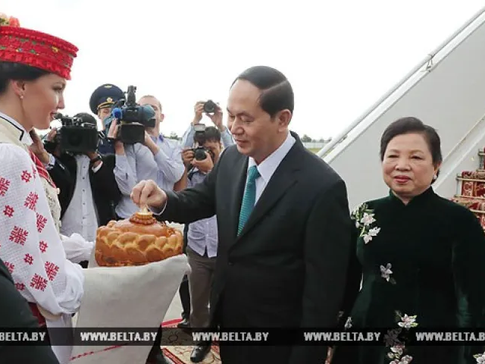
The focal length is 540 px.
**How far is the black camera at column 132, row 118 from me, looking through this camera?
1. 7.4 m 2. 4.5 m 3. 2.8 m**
3

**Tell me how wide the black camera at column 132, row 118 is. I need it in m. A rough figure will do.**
0.2 m

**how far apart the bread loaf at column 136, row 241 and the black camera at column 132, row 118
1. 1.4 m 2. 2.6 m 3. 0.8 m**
1

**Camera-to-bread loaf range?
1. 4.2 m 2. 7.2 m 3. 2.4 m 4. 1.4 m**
4

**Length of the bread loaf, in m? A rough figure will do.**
0.2 m

